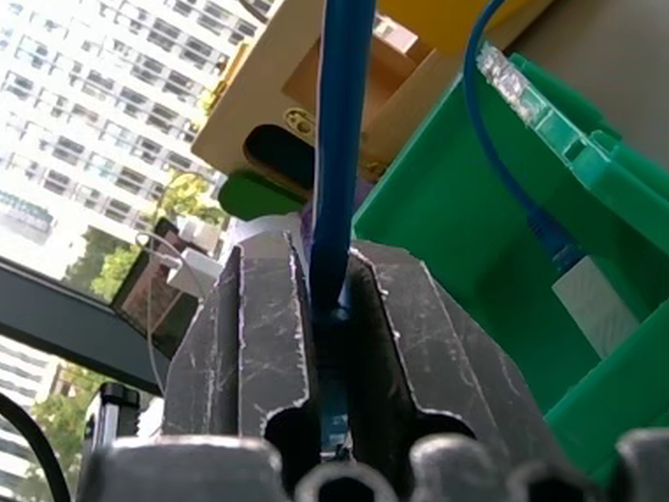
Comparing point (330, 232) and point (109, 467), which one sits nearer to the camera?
point (109, 467)

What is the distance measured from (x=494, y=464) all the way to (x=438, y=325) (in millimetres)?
22

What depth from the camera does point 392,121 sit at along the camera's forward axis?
47.0 cm

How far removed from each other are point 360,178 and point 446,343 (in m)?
0.414

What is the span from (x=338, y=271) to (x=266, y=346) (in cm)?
1.8

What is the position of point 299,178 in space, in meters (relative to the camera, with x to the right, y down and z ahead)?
(-0.027, -0.054, 0.521)

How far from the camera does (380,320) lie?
0.075 meters

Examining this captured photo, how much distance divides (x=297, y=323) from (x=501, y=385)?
21 millimetres

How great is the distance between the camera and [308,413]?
6.3 cm

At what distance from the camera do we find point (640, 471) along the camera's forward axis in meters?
0.053

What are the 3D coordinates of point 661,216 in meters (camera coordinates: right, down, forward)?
(0.089, -0.009, 0.201)

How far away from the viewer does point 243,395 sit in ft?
0.205

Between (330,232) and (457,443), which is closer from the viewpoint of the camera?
(457,443)

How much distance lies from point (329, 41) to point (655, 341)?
170mm

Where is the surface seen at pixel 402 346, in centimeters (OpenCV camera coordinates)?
(0.7, 1.0, 7.1)

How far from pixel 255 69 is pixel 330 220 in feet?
1.295

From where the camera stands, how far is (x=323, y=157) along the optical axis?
0.076 metres

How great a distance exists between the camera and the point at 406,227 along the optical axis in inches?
13.36

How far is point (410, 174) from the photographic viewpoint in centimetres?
32.8

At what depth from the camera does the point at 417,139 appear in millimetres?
323
